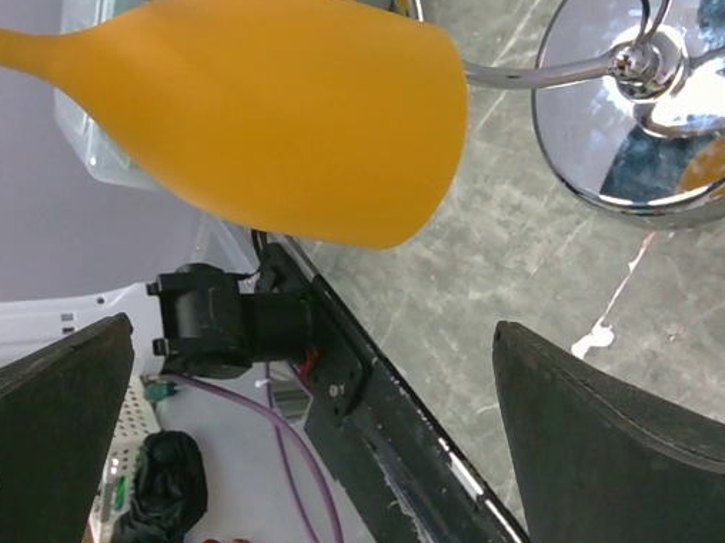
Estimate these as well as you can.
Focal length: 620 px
Along the optical axis, point (406, 304) is offset behind point (628, 520) by 15.3 inches.
The camera depth at point (143, 419) is 35.9 inches.
Going straight from point (219, 288) to point (143, 419) covers 19.9 inches.
The distance of point (545, 73) from point (311, 280) is about 13.2 inches.
